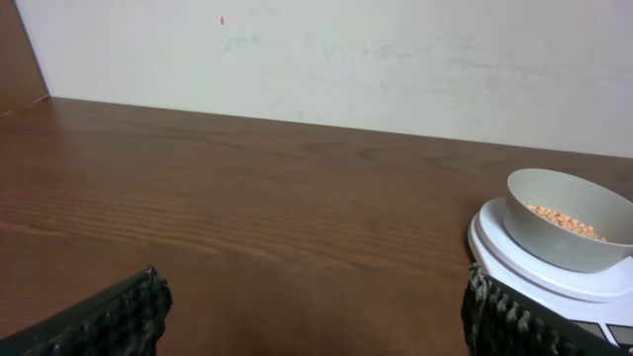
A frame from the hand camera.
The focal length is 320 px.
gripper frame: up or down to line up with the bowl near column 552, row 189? down
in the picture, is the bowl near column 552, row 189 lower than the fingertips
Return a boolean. False
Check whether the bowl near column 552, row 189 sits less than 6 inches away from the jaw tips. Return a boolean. False
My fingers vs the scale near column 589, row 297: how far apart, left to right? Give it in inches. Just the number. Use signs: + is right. 9.2
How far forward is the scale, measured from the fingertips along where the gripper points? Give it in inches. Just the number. 5.2
